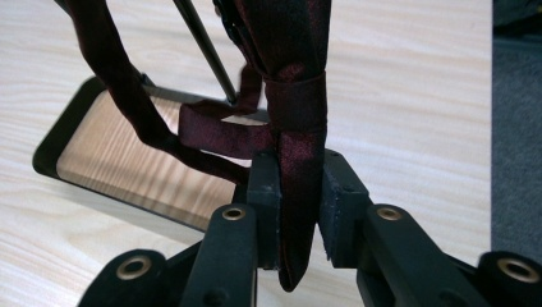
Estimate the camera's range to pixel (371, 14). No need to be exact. 272 mm
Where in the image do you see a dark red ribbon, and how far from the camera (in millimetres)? (290, 96), 78 mm
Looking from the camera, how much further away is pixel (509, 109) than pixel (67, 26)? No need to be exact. 526 mm
